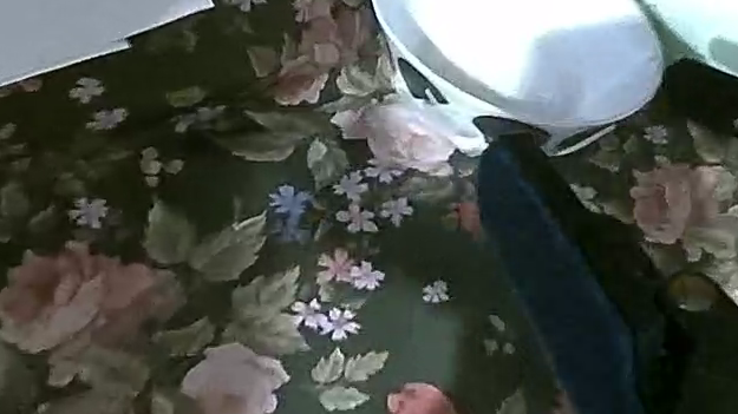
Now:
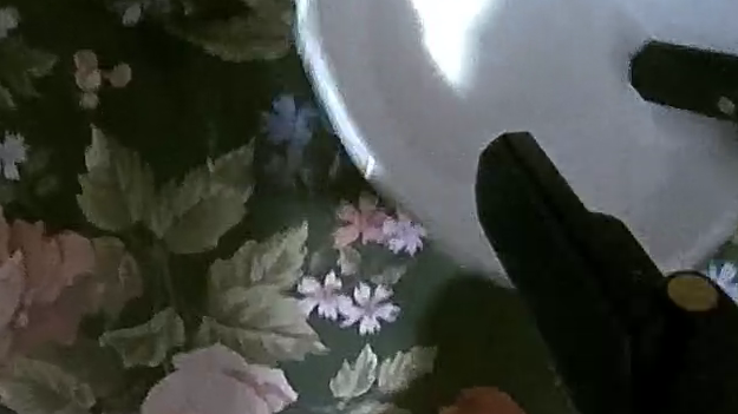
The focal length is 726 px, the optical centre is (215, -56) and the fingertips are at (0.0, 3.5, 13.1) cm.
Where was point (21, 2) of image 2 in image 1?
[129, 106]
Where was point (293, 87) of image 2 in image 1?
[293, 179]
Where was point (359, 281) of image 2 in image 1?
[332, 306]
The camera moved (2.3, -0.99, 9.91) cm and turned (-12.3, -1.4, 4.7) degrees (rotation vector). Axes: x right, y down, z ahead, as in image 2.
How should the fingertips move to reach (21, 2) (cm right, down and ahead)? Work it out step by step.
Match in image 1: (129, 106)
Lens distortion: small
Corrected for the turn = (129, 106) rotated by (12.3, 1.4, -4.7) degrees = (156, -47)
Shift in x = 156 - 21 = 135 px
Pixels from centre = 156 - 215 = -59 px
Depth = (focal length * move right - pixels from centre * move ahead) / shift = (726 * 2.3 - (-59) * 9.91) / 135 = (1669.8 - (-584.69)) / 135 = 2254.49 / 135 = 16.7 cm
Right of the camera ~ -4.6 cm
Down from the camera ~ 1.4 cm
From the fingertips = (right, down, depth) - fingertips = (-4.6, 1.4, 16.7) - (0.0, 3.5, 13.1) = (-4.6, -2.1, 3.6) cm
Would closing now pinch that exact spot? no
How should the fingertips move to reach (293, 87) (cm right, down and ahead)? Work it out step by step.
Match in image 1: (293, 179)
Lens distortion: too large to triangulate
Estimated depth ~ 20.1 cm
Right of the camera = (x - centre x) * depth / focal length = (293 - 215) * 20.1 / 726 = 2.2 cm
Down from the camera = (y - centre y) * depth / focal length = (87 - (-56)) * 20.1 / 726 = 4.0 cm
From the fingertips = (right, down, depth) - fingertips = (2.2, 4.0, 20.1) - (0.0, 3.5, 13.1) = (2.2, 0.5, 7.0) cm
Would closing now pinch that exact spot? no
